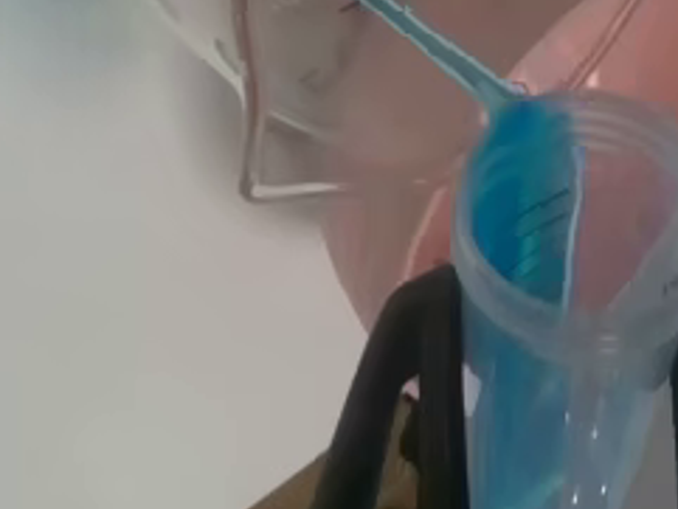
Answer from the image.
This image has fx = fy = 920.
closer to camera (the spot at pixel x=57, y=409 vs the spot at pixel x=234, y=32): spot at pixel x=234, y=32
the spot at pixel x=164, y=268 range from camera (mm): 272
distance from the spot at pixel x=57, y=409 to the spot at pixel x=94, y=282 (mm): 45
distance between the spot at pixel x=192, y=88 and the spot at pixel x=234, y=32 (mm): 18
